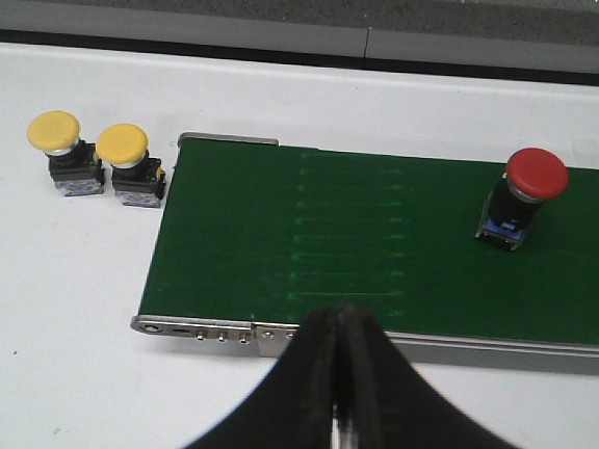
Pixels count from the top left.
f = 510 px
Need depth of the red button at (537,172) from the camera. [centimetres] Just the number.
33.6
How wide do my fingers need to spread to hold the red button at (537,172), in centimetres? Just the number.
3.9
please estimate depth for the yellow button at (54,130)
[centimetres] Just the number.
39.5
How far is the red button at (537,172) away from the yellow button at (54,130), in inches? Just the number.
14.0
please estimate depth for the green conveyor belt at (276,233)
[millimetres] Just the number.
378
